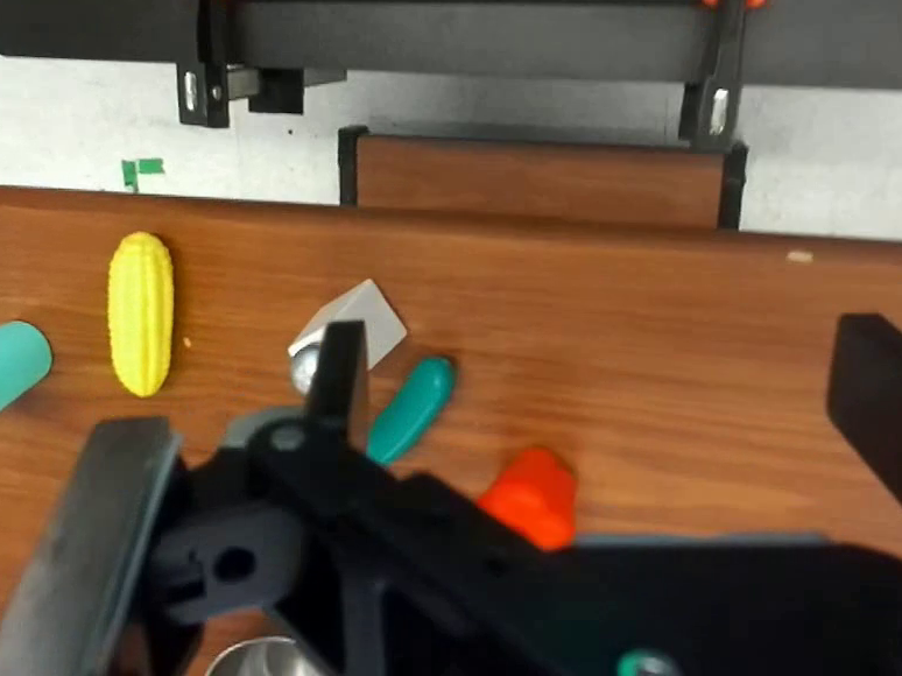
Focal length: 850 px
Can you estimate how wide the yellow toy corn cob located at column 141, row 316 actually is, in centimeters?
3.6 cm

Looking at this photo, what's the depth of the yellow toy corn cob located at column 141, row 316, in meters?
0.465 m

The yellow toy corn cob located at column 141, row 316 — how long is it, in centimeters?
9.2 cm

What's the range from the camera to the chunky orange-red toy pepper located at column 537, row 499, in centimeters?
39.2 cm

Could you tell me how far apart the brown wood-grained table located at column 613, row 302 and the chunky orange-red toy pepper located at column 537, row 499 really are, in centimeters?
10.2 cm

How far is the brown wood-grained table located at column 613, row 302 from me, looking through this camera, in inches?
16.6 in

